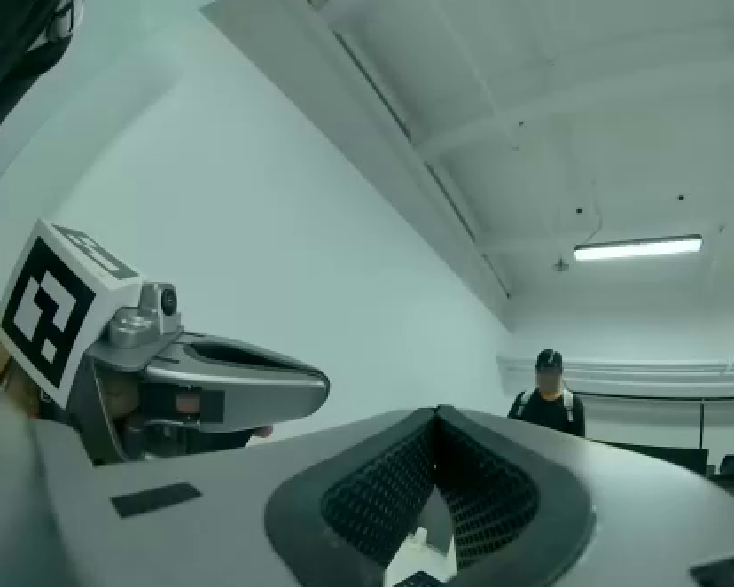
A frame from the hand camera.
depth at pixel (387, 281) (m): 2.1
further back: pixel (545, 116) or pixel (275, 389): pixel (545, 116)
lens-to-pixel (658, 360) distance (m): 1.9
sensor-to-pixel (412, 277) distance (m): 2.3
